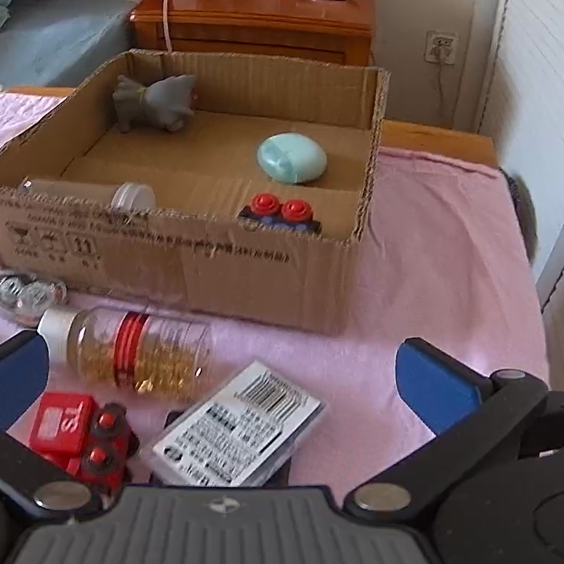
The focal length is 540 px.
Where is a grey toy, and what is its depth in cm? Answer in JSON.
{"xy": [163, 103], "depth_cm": 46.9}
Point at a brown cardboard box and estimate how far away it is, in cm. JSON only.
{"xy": [187, 254], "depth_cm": 30.5}
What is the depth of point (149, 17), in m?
1.019
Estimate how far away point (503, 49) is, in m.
1.143
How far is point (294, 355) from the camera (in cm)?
31.2
